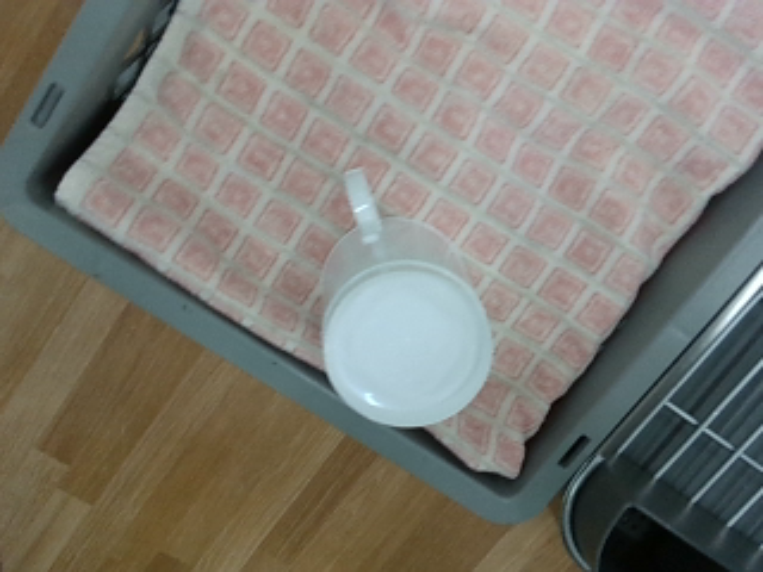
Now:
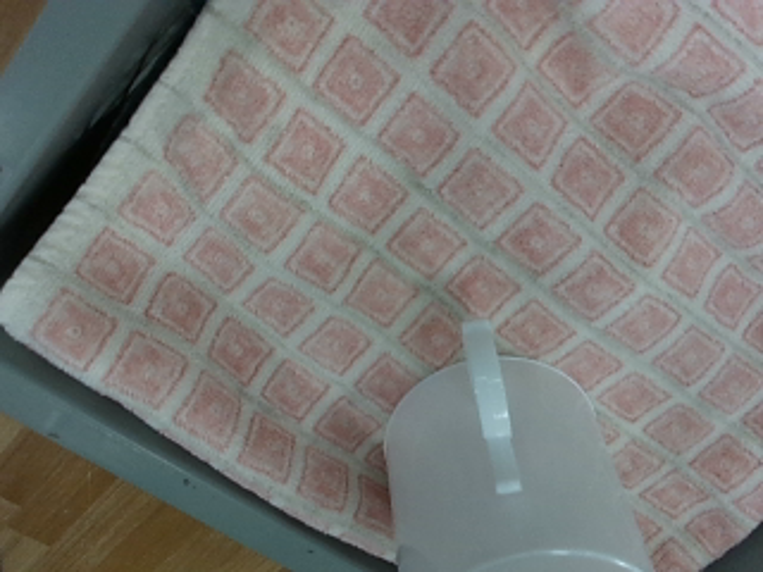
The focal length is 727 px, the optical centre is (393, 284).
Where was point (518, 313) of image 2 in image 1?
[392, 184]
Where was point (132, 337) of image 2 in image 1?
[144, 208]
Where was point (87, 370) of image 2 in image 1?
[116, 226]
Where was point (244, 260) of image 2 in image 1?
[211, 162]
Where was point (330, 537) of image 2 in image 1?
[286, 353]
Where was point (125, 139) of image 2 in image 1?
[134, 93]
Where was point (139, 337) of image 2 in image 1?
[148, 209]
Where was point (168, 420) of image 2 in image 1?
[169, 261]
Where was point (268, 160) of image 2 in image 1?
[218, 92]
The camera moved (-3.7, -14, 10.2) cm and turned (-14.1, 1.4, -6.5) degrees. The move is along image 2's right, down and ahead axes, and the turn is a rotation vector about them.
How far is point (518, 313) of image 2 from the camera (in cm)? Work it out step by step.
Match in image 1: (392, 184)
Lens distortion: small
Corrected for the turn = (392, 184) rotated by (14.1, -1.4, 6.5) degrees = (396, -9)
Parallax in y = -9 - 313 = -322 px
Pixels from centre = -9 - 284 = -293 px
Depth = (focal length * move down - pixels from centre * move ahead) / parallax = (727 * (-14) - (-293) * 10.2) / (-322) = (-10178 - (-2988.6)) / (-322) = -7189.4 / (-322) = 22.3 cm
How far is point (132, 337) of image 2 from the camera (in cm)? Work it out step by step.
Match in image 1: (144, 208)
Lens distortion: small
Corrected for the turn = (144, 208) rotated by (14.1, -1.4, 6.5) degrees = (129, -15)
Parallax in y = -15 - 337 = -352 px
Pixels from centre = -15 - 284 = -299 px
Depth = (focal length * move down - pixels from centre * move ahead) / parallax = (727 * (-14) - (-299) * 10.2) / (-352) = (-10178 - (-3049.8)) / (-352) = -7128.2 / (-352) = 20.3 cm
